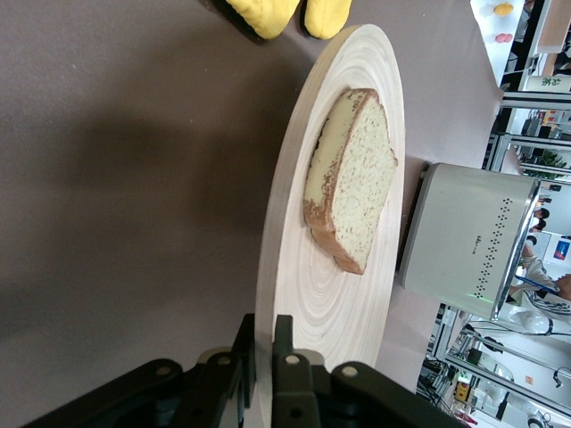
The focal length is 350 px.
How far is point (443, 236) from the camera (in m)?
0.579
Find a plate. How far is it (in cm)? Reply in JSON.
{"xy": [337, 308], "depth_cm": 25.9}
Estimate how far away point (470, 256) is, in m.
0.555
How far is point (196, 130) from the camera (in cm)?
21.2
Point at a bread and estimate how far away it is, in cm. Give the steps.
Location: (353, 160)
Edge pixels: (326, 252), (376, 91)
Size in pixels = √((376 - 326)² + (252 - 91)²) = 169 px
Physical size ≈ 9.8 cm
Depth = focal length × physical size / size in pixels = 350 × 9.8 / 169 = 20.3 cm
